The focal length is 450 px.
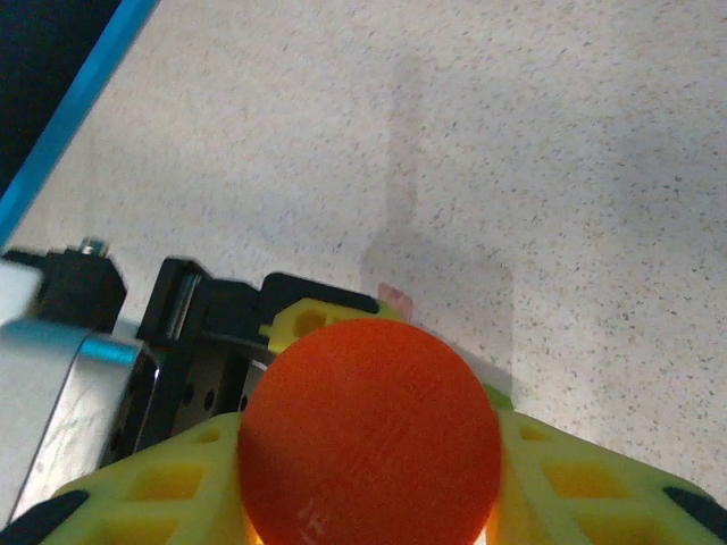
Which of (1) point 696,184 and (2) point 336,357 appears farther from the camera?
(1) point 696,184

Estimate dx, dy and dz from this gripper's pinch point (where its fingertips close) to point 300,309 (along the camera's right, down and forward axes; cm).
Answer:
(-2.2, -2.4, 4.9)

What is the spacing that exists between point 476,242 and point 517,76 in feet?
0.487

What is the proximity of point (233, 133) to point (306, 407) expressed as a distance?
435 mm

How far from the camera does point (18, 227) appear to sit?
0.536 m

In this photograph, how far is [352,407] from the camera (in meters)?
0.076

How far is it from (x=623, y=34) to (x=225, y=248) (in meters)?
0.383

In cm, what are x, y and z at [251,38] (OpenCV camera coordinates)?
(-12.4, -26.2, 48.3)

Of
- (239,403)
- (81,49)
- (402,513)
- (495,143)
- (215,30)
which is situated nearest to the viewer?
(402,513)

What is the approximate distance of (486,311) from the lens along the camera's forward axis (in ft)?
1.085

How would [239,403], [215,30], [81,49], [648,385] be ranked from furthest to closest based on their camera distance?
[81,49]
[215,30]
[648,385]
[239,403]

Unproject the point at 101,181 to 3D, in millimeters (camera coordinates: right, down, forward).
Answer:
(-301, -110, 504)

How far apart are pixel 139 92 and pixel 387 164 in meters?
0.339

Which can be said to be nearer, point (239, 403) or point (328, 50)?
point (239, 403)

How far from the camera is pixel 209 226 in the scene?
43.6 centimetres

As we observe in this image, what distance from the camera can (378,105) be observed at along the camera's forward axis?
407 millimetres

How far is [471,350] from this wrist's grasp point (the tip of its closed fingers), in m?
0.247

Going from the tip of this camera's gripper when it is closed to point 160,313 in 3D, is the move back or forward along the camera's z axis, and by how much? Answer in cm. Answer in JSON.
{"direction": "forward", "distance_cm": 4.7}

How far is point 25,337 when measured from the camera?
73mm

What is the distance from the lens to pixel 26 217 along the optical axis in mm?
533

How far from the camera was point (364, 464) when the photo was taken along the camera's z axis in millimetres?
72

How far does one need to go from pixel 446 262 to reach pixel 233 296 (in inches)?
9.26

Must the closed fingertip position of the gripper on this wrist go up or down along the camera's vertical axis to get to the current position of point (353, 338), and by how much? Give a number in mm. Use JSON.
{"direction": "up", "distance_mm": 23}

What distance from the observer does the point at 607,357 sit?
297mm

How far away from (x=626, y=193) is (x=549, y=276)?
0.082 m

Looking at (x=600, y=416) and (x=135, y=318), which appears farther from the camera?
(x=135, y=318)

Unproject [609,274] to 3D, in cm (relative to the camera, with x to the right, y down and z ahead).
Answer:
(17.1, -0.2, 31.0)
